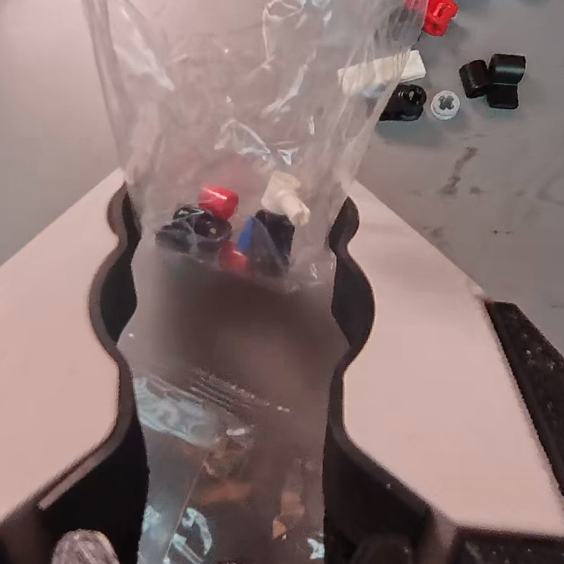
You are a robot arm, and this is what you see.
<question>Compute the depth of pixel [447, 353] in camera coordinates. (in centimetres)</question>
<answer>About 8.7cm from the camera.</answer>
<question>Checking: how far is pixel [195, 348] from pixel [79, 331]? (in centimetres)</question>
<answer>Looks like 7.1cm.</answer>
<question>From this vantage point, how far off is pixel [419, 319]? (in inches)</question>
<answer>I'd say 3.7in.</answer>
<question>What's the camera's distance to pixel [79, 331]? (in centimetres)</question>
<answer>The camera is 8.6cm from pixel [79, 331].</answer>
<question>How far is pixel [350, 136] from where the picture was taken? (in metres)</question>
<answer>0.165m.</answer>
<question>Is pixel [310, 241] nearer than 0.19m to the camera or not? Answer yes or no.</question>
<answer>yes</answer>
